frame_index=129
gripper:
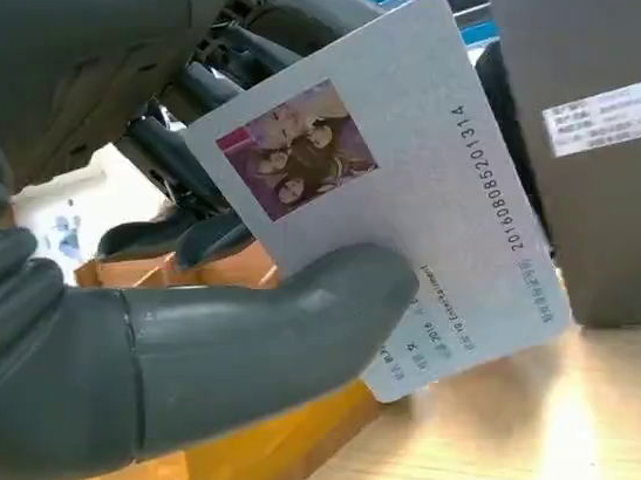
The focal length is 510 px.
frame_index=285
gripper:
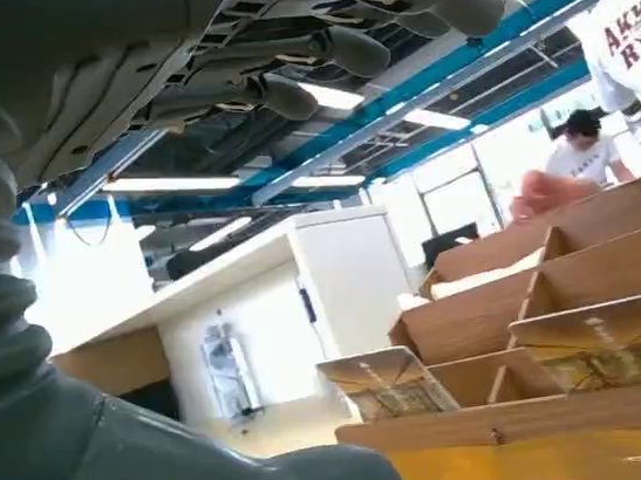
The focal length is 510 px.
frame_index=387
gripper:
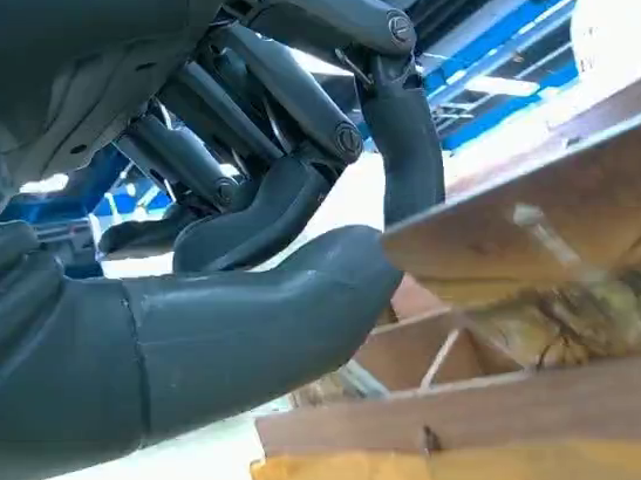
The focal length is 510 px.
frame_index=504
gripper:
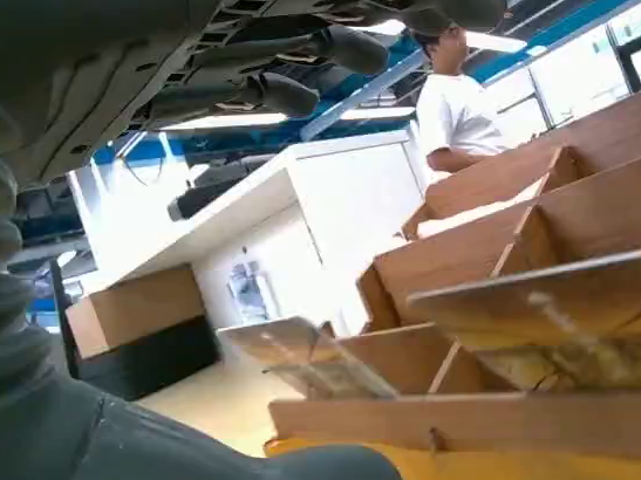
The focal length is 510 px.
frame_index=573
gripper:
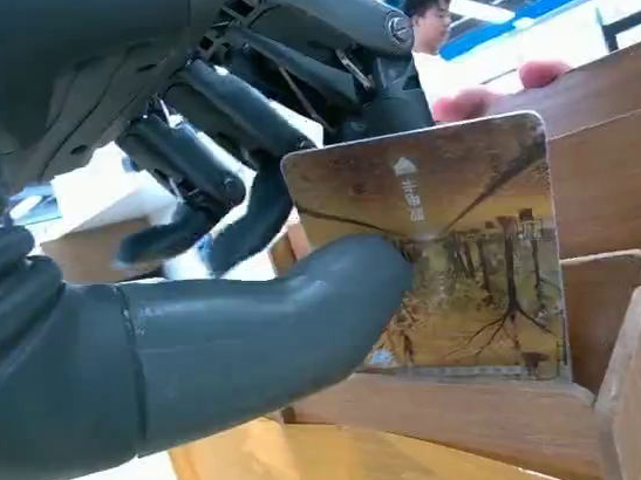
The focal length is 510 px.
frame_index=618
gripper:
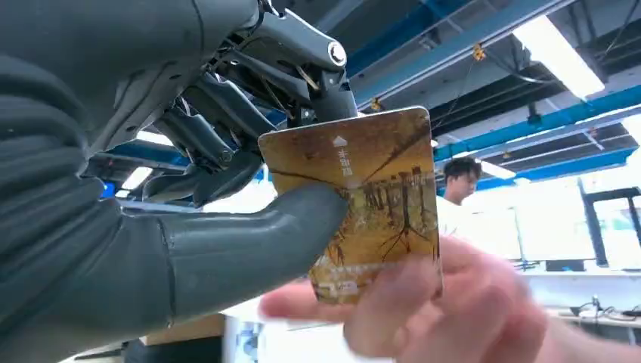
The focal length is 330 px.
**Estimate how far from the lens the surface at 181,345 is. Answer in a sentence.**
In this image, the depth of the surface at 181,345 is roughly 88.6 cm.

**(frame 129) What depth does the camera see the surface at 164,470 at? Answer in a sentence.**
The surface at 164,470 appears at a camera distance of 18.5 cm.

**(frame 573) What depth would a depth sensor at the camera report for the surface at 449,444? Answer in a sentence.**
Along the camera's viewing axis, the surface at 449,444 is 10.6 cm out.

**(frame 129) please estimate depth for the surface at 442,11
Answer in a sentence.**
Along the camera's viewing axis, the surface at 442,11 is 10.9 cm out.

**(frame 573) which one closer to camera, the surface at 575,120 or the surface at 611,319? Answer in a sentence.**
Weighing the surface at 575,120 against the surface at 611,319 for camera distance, the nearer is the surface at 611,319.

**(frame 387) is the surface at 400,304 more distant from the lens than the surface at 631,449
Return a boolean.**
true

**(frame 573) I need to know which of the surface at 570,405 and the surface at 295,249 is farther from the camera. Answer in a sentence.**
Of the surface at 570,405 and the surface at 295,249, the one with the larger depth is the surface at 295,249.

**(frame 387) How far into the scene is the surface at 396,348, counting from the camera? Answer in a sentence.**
From where the picture was taken, the surface at 396,348 is about 16.4 cm away.

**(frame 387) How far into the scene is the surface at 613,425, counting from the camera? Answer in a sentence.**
The distance from the camera to the surface at 613,425 comes out to 8.5 cm.

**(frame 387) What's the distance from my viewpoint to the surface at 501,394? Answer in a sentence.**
The distance between the lens and the surface at 501,394 is 10.4 cm.

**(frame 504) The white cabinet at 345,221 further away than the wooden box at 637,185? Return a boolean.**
true

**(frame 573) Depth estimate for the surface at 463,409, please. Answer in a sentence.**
The surface at 463,409 lies at roughly 10.1 cm from the camera.

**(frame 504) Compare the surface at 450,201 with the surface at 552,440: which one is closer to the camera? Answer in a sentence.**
Of the surface at 450,201 and the surface at 552,440, the shallower in depth is the surface at 552,440.

